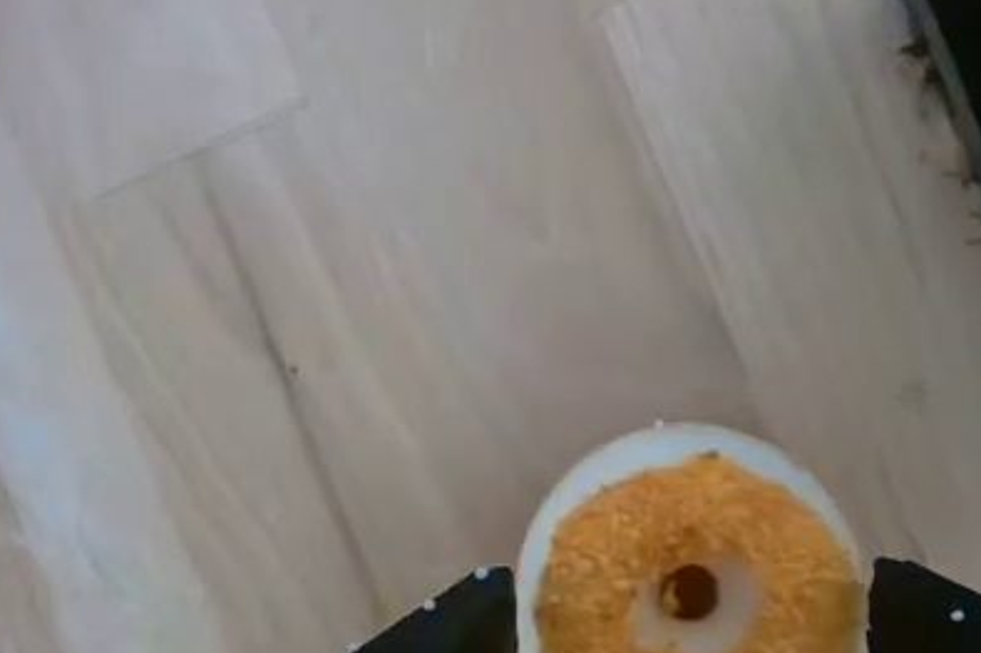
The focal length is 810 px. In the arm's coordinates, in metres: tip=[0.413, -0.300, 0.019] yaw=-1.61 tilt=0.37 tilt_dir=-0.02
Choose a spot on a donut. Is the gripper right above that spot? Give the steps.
Donut: at (689, 584)
Where the gripper would land: (684, 583)
Error right in the image ≈ 0.000 m
Error up in the image ≈ 0.001 m
Image right, in the arm's axes = (cos(yaw), sin(yaw)) = (cos(-1.61), sin(-1.61)) = (-0.039, -0.999)
Image up, in the arm's axes = (-sin(yaw), cos(yaw)) = (0.999, -0.039)
Move = error right × image right + error up × image up = 0.000 × (-0.039, -0.999) + 0.001 × (0.999, -0.039) = (0.001, 0.000) m
Goal = tip + move = (0.413, -0.300) + (0.001, 0.000) = (0.414, -0.300) m
Length of the move = √(0.001² + 0.000²) = 0.001 m
Lined up (within 0.02 m)? 0.001 < 0.02, so yes
